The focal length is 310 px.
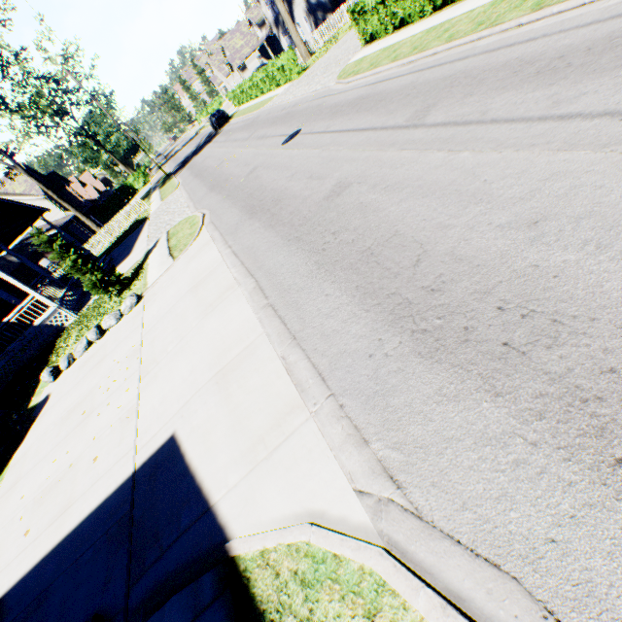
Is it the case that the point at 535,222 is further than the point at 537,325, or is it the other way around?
the point at 535,222

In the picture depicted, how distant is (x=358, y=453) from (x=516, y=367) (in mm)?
1744

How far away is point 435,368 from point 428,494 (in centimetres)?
120

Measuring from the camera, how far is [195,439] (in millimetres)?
4762

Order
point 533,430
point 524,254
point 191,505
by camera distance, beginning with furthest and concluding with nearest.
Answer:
point 191,505 → point 524,254 → point 533,430

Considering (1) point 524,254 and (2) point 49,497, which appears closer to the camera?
(1) point 524,254

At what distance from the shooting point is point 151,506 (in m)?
4.50

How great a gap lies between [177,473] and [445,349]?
4.12 m

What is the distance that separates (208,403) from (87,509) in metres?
2.86

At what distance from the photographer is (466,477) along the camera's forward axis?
259 centimetres

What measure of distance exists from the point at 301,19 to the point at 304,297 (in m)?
43.6

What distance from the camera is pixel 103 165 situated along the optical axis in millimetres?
62188

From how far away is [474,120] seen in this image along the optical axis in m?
5.95

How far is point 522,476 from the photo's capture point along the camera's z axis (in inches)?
94.1

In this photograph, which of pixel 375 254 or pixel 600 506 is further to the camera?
pixel 375 254

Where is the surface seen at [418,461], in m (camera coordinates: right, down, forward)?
(0.99, 1.39, 2.87)

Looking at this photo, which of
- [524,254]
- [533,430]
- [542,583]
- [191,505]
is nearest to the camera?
[542,583]

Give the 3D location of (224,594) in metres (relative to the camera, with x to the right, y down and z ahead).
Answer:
(-0.84, 2.77, 3.04)

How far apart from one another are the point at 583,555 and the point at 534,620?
51 centimetres

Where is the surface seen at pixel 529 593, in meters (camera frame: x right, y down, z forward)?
(1.42, 1.84, 2.02)

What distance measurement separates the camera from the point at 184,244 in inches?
491

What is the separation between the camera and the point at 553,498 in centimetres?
222

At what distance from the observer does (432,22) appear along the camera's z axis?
11.7m
